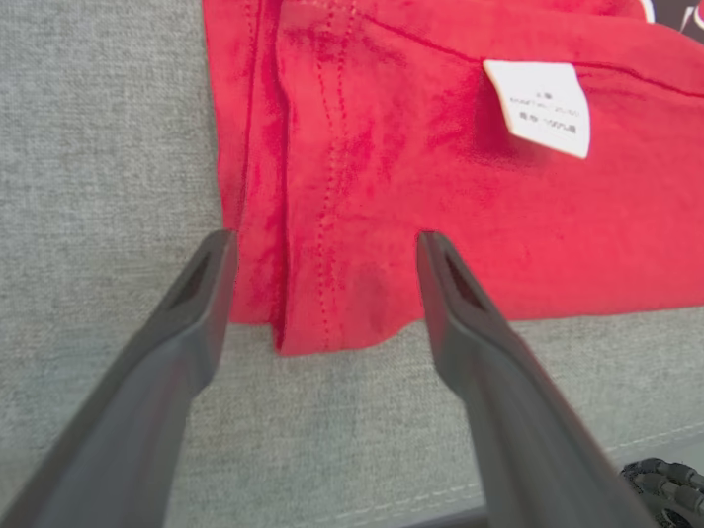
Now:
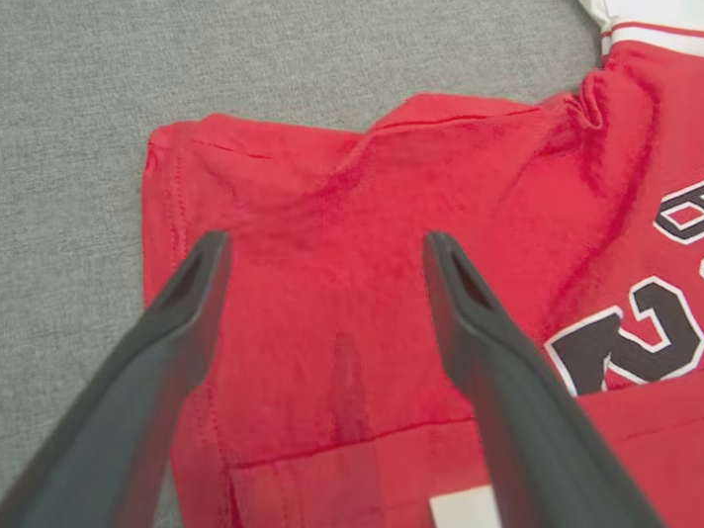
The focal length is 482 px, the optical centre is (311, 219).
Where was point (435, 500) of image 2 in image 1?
[491, 63]
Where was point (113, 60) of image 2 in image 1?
out of view
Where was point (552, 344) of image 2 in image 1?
out of view
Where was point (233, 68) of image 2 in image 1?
out of view
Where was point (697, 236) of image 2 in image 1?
out of view
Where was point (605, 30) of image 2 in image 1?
out of view
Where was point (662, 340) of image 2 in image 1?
out of view
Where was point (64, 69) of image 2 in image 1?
out of view
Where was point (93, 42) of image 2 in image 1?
out of view
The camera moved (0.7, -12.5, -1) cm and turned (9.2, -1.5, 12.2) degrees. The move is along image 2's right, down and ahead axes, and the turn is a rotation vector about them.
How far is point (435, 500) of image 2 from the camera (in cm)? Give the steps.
Same point in image 1: (491, 63)
Lens distortion: small
Corrected for the turn = (491, 63) rotated by (-9.2, 1.5, -12.2) degrees = (469, 109)
Parallax in y = 109 - 500 = -391 px
Pixels from centre = 109 - 219 = -110 px
Depth = (focal length * move down - pixels from centre * move ahead) / parallax = (482 * (-12.5) - (-110) * (-1)) / (-391) = (-6025 - 110) / (-391) = -6135 / (-391) = 15.7 cm
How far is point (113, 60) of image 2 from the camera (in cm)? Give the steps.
Same point in image 1: out of view, so can't triangulate
Depth ~ 21.1 cm
